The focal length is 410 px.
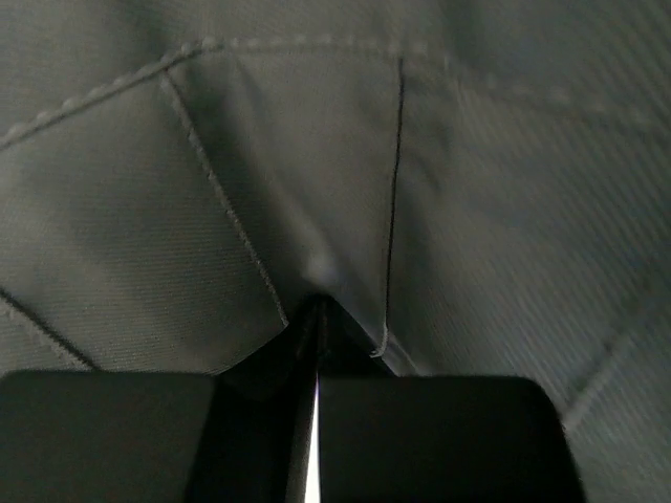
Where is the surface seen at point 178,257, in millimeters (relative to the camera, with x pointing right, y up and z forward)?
(-47, -1, 124)

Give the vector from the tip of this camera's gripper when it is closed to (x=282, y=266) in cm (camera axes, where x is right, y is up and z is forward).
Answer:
(-1.3, 1.3, -0.2)

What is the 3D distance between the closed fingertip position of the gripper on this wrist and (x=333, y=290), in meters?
0.012

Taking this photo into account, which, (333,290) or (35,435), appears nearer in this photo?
(35,435)

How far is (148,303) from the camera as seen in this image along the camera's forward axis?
124mm

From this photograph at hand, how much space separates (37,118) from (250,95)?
0.170ft

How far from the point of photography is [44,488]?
0.029 m

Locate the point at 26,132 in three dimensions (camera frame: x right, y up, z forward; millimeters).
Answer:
(-71, 28, 94)

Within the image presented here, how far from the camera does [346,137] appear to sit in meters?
0.124

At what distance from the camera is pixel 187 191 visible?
11.9cm

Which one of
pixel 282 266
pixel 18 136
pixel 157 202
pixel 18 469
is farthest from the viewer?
pixel 282 266

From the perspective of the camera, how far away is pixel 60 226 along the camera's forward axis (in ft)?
0.348

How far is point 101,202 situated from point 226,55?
0.051 meters

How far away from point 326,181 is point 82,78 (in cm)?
7.0

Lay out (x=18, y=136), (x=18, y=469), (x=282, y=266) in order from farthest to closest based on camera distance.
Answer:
(x=282, y=266) → (x=18, y=136) → (x=18, y=469)

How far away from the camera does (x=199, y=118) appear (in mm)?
113

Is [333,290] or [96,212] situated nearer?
[96,212]

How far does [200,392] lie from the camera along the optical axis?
0.110 ft

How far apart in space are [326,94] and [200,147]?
0.039 meters

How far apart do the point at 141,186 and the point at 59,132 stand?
2.2 centimetres

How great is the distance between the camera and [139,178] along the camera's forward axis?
0.362ft

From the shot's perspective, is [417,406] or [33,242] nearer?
[417,406]

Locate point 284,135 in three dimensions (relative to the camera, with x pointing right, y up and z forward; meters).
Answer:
(-0.015, 0.036, 0.124)

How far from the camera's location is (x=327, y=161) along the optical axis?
128 millimetres

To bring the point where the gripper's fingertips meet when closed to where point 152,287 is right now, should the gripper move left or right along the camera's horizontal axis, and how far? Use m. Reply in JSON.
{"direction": "left", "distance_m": 0.049}

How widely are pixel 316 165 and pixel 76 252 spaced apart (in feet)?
0.237
